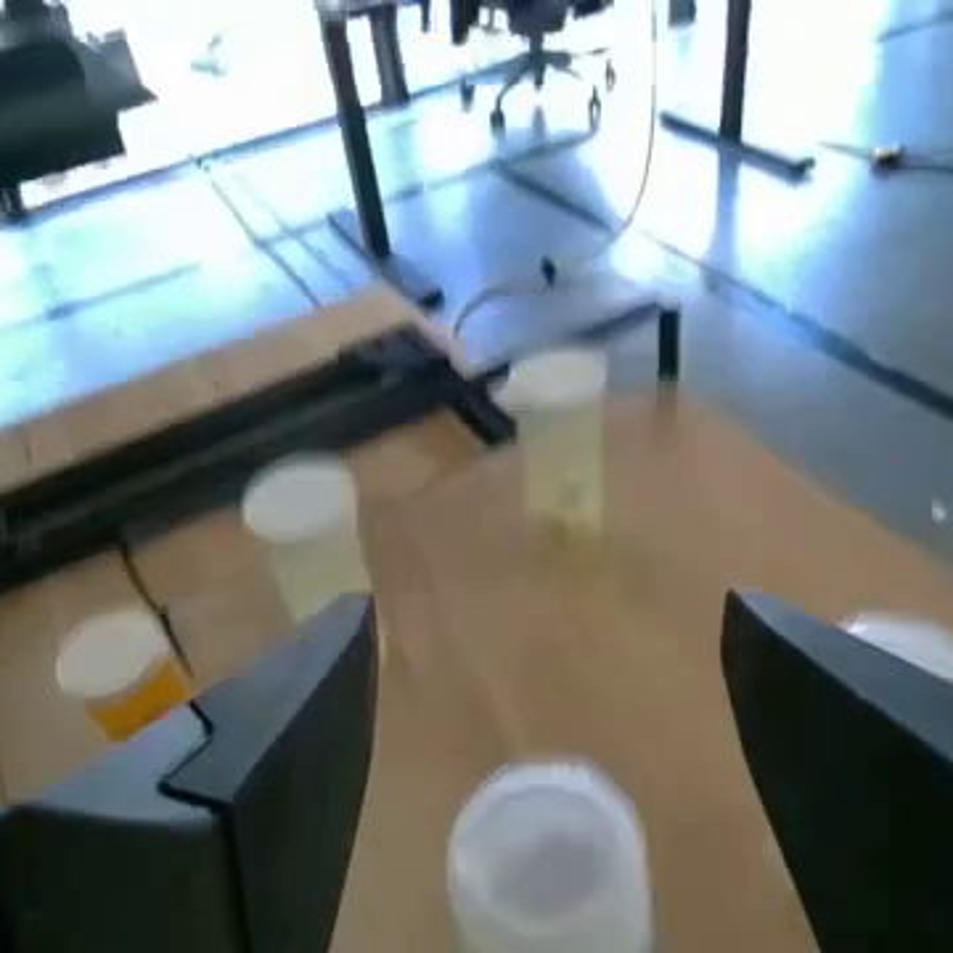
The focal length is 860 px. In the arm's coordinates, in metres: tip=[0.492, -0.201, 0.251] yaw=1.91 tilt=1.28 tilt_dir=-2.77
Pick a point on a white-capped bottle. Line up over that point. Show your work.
White-capped bottle: at (544, 848)
Going straight down, the gripper lands at: (582, 823)
Offset right in the picture ≈ -0.006 m
Offset up in the picture ≈ -0.003 m
Picture right, in the arm's axes = (cos(yaw), sin(yaw)) = (cos(1.91), sin(1.91)) = (-0.333, 0.943)
Picture up, in the arm's axes = (-sin(yaw), cos(yaw)) = (-0.943, -0.333)
Move = offset right × picture right + offset up × picture up = -0.006 × (-0.333, 0.943) + (-0.003) × (-0.943, -0.333) = (0.005, -0.005) m
Goal = tip + move = (0.492, -0.201) + (0.005, -0.005) = (0.497, -0.206) m
Length of the move = √(0.005² + (-0.005)²) = 0.007 m
Lined up before the move (within 0.02 m)? 0.007 < 0.02, so yes
